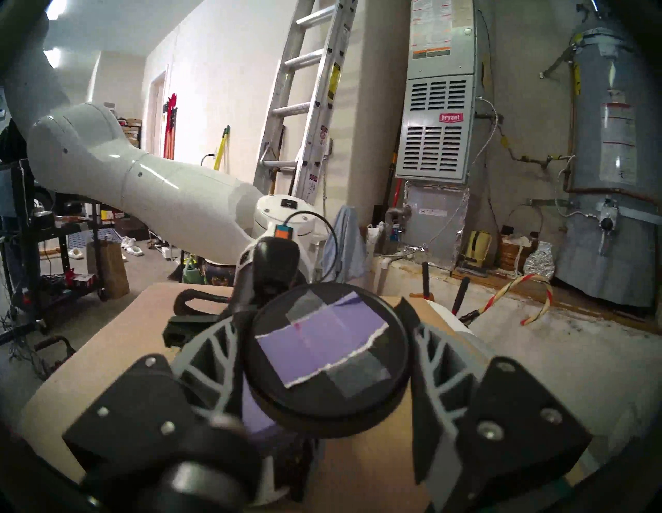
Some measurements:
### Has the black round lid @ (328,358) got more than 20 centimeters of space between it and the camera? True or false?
False

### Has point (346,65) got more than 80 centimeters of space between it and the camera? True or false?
True

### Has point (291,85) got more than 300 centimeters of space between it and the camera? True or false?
False

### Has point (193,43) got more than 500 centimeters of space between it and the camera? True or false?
False

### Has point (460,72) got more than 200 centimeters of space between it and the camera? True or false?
False

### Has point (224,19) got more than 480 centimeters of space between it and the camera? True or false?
False

